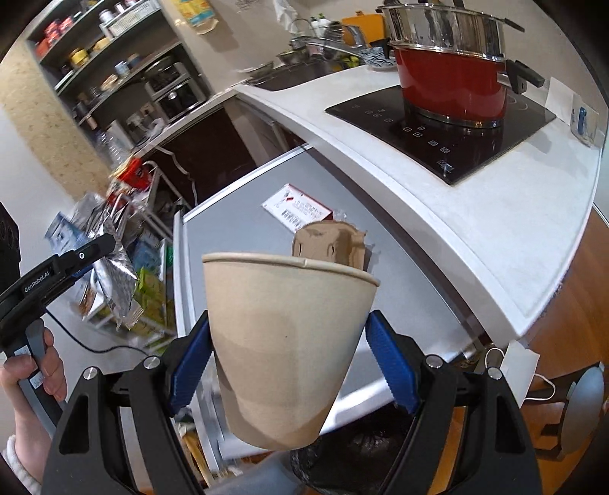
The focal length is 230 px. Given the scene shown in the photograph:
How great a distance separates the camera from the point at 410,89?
0.262 metres

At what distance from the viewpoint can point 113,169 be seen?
41.87 inches

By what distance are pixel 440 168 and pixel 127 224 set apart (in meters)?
0.995

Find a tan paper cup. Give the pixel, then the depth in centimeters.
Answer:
(286, 343), 8.5 centimeters

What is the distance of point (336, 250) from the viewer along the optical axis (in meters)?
0.286

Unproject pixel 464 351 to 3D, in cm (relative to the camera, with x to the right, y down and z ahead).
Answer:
(20.2, 11.2, 20.4)

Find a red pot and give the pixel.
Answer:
(453, 84)

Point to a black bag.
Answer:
(362, 453)

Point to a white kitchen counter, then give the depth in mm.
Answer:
(476, 229), 162 mm

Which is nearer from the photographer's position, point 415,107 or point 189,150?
point 415,107

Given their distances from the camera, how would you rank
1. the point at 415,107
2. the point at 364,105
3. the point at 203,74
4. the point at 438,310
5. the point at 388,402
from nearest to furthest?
the point at 388,402
the point at 438,310
the point at 415,107
the point at 364,105
the point at 203,74

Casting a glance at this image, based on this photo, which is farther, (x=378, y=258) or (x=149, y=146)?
(x=149, y=146)

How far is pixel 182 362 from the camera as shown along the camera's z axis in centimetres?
7.3

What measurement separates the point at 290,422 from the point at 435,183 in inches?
9.63

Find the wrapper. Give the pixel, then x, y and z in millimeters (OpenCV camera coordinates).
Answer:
(114, 282), at (-159, 23, 164)

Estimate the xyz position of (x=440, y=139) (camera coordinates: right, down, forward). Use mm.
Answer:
(191, -152, 233)

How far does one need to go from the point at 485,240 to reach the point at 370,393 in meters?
0.199

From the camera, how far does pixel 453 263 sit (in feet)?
0.556

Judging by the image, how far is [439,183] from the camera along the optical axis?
0.669 feet

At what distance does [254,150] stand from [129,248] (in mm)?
1004

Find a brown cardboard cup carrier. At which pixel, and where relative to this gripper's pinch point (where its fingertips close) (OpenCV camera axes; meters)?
[331,242], offset (0.046, -0.054, 0.155)

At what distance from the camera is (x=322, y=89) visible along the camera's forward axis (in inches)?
18.85

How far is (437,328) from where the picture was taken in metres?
0.235
